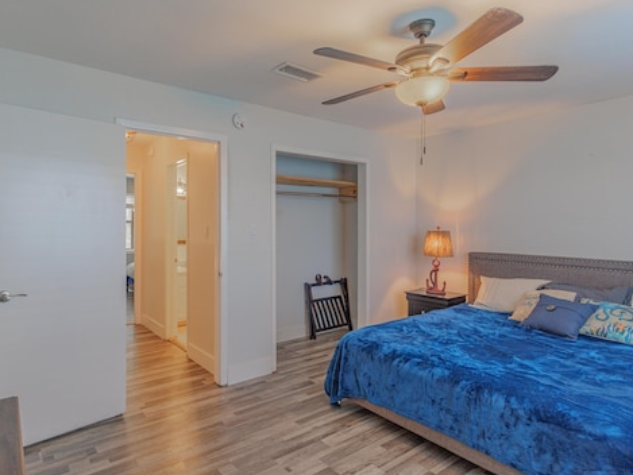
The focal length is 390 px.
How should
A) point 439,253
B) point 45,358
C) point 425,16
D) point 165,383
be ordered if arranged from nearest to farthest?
point 425,16 < point 45,358 < point 165,383 < point 439,253

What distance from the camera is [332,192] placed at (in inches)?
206

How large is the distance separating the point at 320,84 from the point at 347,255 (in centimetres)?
275

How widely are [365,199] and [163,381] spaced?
9.40ft

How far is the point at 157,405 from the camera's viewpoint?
3.07m

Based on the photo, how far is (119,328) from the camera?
285cm

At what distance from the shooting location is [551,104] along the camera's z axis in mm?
3688

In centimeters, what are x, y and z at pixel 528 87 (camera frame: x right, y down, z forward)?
(169, -121, 321)

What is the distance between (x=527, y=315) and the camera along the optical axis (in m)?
3.37

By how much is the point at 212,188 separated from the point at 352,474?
2492 mm

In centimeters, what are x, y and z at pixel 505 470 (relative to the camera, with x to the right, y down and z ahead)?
(101, 125, 218)

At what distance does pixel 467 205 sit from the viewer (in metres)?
4.63

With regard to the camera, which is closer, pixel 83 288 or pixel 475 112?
pixel 83 288

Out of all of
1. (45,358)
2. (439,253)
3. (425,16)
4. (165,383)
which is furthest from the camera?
(439,253)

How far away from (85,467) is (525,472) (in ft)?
7.95

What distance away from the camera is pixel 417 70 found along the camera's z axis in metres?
2.17

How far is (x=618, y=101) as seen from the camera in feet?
11.5

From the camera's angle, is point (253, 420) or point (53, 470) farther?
point (253, 420)

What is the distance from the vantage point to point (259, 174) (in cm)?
366

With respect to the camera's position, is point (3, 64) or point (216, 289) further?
point (216, 289)

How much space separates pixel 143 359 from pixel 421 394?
295 cm

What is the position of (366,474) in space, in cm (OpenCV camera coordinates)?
(28, 136, 230)

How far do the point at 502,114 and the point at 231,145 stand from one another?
2697 millimetres
